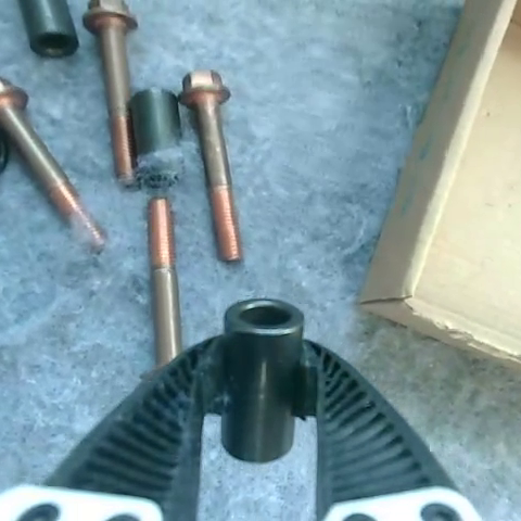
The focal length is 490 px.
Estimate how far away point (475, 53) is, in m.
0.171
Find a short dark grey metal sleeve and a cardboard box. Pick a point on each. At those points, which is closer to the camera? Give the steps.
Short dark grey metal sleeve: pixel (48, 21), depth ≈ 18.5 cm
Cardboard box: pixel (496, 261), depth ≈ 20.8 cm
Comparison: 18.5 < 20.8
Answer: short dark grey metal sleeve
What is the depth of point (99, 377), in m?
0.181
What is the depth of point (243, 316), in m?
0.127
